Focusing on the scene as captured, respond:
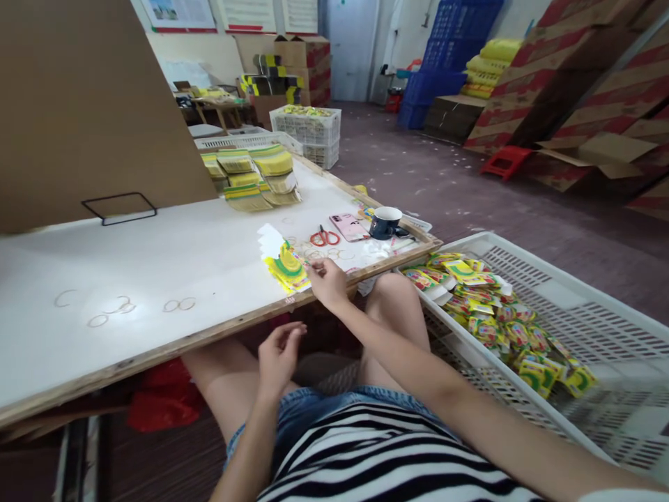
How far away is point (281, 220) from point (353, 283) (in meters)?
0.363

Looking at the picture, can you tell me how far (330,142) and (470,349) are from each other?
2.233 meters

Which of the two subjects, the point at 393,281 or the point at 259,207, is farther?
the point at 259,207

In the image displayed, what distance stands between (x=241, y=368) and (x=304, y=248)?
1.241ft

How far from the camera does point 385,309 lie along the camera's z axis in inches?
18.38

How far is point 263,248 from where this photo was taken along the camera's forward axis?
1.524ft

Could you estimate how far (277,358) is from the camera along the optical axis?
343mm

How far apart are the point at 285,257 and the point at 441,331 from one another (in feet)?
1.550

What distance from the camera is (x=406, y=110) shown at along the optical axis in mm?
3232

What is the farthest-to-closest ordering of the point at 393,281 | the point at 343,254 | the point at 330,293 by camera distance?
the point at 343,254
the point at 393,281
the point at 330,293

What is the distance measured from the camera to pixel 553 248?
1.655 meters

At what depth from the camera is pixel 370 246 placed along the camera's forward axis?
0.601 meters

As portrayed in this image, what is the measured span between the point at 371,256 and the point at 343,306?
0.832 feet

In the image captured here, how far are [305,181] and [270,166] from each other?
0.308 meters

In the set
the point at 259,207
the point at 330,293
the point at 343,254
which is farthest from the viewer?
the point at 259,207

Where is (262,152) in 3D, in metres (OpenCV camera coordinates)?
(-0.208, -0.373, 0.640)

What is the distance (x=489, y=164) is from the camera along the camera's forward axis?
2.390 m

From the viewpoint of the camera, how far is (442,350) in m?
0.614

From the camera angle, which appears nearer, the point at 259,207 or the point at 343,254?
the point at 343,254

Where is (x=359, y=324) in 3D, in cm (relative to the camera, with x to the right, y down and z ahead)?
(3.9, 15.2, 34.8)

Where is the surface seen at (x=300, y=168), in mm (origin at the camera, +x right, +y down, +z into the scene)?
(-146, -472, 972)

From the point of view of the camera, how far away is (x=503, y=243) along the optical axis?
2.456 ft
